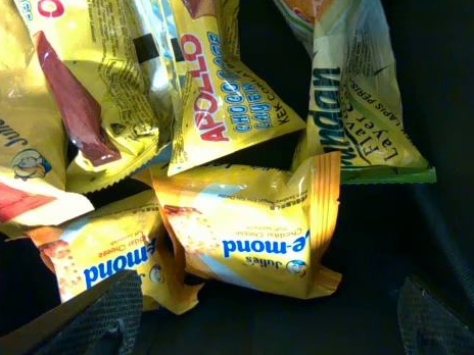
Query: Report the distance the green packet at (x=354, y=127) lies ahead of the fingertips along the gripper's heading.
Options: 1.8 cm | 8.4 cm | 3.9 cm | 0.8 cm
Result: 3.9 cm
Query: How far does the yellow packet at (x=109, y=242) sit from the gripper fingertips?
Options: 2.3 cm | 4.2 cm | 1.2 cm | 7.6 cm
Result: 7.6 cm
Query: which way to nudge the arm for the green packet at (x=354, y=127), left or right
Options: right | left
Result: right
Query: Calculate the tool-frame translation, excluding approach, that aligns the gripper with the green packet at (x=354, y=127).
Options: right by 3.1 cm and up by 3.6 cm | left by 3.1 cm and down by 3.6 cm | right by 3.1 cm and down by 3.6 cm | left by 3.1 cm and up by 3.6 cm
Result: right by 3.1 cm and up by 3.6 cm
